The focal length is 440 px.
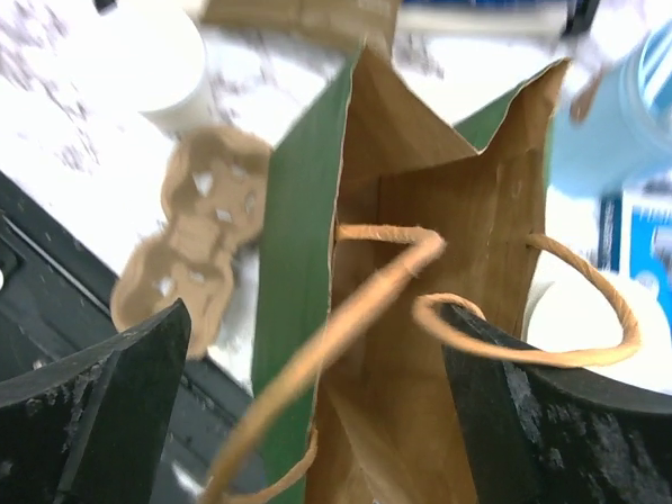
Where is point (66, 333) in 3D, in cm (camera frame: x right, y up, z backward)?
(-26.5, -8.0, -42.7)

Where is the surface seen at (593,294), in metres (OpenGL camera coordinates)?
(0.166, -0.027, -0.284)

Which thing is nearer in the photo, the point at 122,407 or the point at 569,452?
the point at 569,452

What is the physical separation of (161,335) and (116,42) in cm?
31.3

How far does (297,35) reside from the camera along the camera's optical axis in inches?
16.76

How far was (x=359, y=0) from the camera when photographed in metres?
0.41

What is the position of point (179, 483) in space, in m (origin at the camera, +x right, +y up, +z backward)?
(-0.149, -0.220, -0.413)

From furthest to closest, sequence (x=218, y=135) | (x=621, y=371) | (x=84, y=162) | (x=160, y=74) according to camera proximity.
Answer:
(x=84, y=162) → (x=218, y=135) → (x=160, y=74) → (x=621, y=371)

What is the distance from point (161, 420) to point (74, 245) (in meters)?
0.39

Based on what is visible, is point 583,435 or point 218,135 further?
point 218,135

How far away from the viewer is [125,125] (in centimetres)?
45.4

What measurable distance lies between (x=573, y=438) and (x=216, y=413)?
40.9 centimetres

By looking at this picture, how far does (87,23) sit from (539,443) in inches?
22.24

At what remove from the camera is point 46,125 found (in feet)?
1.48

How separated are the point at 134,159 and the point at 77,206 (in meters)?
0.07

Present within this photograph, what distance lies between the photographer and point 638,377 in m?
0.27

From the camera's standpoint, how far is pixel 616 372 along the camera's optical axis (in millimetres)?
274

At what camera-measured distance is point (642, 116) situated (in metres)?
0.32

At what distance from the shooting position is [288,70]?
1.540 feet

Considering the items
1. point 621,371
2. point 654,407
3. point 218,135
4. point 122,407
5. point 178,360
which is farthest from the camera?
point 218,135

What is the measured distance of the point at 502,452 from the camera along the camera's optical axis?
0.10m

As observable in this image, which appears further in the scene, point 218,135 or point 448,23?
point 448,23

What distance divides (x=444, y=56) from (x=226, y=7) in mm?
231
